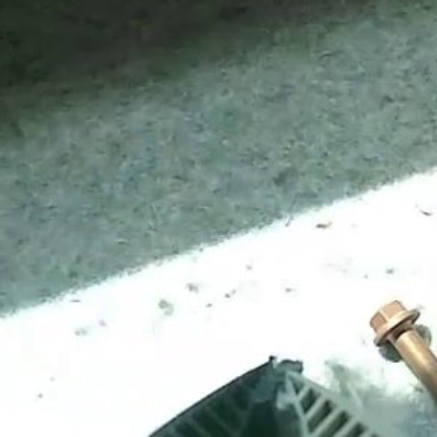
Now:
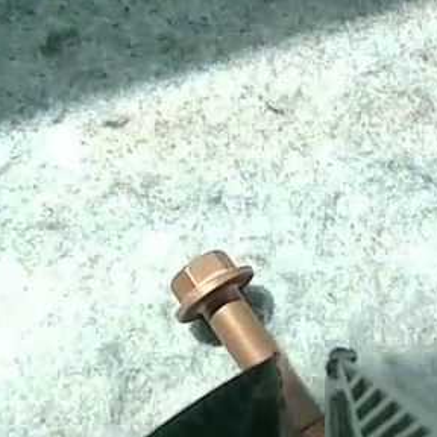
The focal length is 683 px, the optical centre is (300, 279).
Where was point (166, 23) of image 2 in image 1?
[351, 161]
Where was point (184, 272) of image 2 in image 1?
[379, 313]
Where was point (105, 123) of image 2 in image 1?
[317, 225]
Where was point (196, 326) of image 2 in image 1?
[385, 348]
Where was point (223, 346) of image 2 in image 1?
[403, 360]
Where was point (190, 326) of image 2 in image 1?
[381, 348]
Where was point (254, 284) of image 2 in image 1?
[419, 321]
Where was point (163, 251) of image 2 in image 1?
[360, 303]
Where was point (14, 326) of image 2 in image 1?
[274, 348]
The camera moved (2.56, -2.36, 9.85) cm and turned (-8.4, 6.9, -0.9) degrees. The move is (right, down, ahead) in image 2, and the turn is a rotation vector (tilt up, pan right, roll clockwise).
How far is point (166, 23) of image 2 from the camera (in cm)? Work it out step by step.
Match in image 1: (351, 161)
Lens distortion: small
Corrected for the turn = (351, 161) rotated by (8.4, -6.9, 0.9) degrees = (272, 55)
Shift in x = 272 - 166 = 106 px
Pixels from centre = 272 - 300 = -28 px
Depth = (focal length * move right - pixels from centre * move ahead) / shift = (683 * 2.56 - (-28) * 9.85) / 106 = (1748.48 - (-275.8)) / 106 = 2024.28 / 106 = 19.1 cm
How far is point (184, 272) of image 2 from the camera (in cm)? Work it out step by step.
Match in image 1: (379, 313)
Lens distortion: small
Corrected for the turn = (379, 313) rotated by (8.4, -6.9, 0.9) degrees = (297, 213)
Shift in x = 297 - 184 = 113 px
Pixels from centre = 297 - 300 = -3 px
Depth = (focal length * move right - pixels from centre * move ahead) / shift = (683 * 2.56 - (-3) * 9.85) / 113 = (1748.48 - (-29.55)) / 113 = 1778.03 / 113 = 15.7 cm
